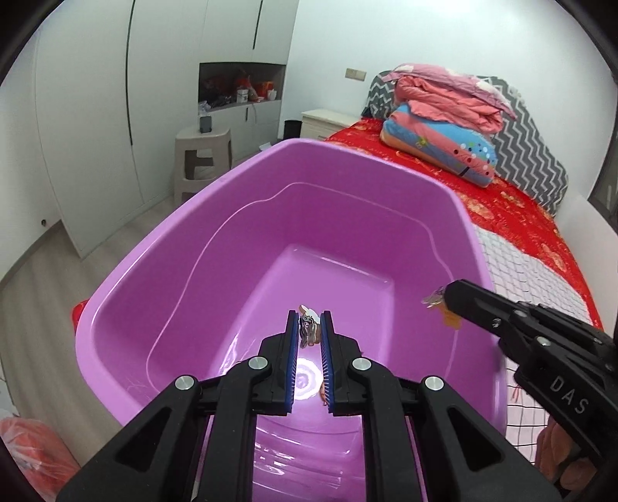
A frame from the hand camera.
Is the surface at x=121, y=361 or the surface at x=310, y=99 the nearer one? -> The surface at x=121, y=361
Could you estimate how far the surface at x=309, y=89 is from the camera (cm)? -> About 177cm
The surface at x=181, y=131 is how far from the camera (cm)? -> About 102cm
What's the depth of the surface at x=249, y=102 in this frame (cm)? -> About 165cm
